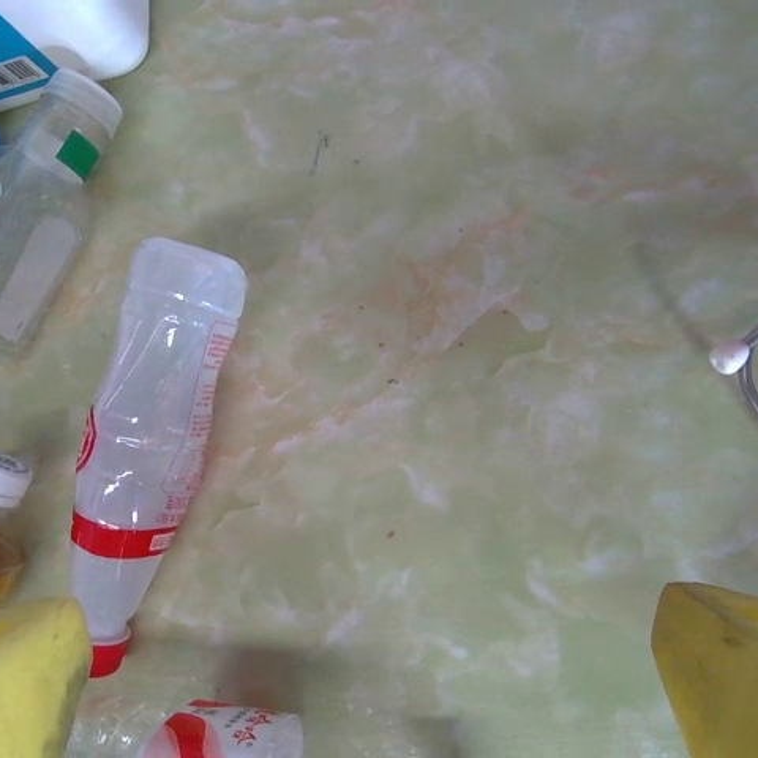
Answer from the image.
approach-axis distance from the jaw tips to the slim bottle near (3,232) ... 248 millimeters.
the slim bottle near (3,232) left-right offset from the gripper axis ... Left 184 millimeters.
